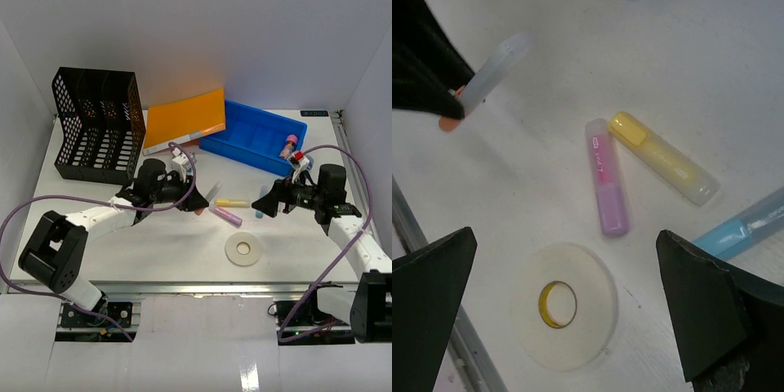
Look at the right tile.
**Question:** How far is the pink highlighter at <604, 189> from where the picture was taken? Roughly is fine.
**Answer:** The camera sees the pink highlighter at <604, 189> at a depth of 29 cm.

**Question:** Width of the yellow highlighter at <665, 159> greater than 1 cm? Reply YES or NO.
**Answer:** YES

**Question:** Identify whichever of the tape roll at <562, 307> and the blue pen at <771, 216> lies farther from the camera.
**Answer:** Looking at the tape roll at <562, 307> and the blue pen at <771, 216>, the one further back is the tape roll.

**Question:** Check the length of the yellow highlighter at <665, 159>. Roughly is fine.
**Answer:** End to end, the yellow highlighter at <665, 159> spans about 11 cm.

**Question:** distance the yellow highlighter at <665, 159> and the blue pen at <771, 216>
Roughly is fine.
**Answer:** The direct distance between the yellow highlighter at <665, 159> and the blue pen at <771, 216> works out to 9 cm.

